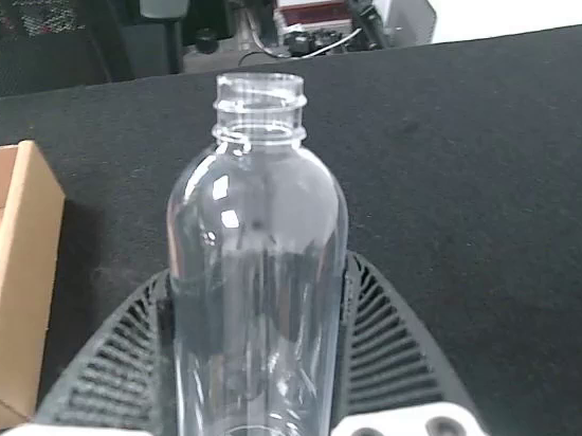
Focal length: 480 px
The camera sees the surface at column 513, row 232 at a depth of 288mm.
When the surface at column 156, row 342 and the surface at column 13, row 142 are compared by camera distance, the farther is the surface at column 13, row 142.
The surface at column 5, row 70 has a depth from the camera of 566mm.
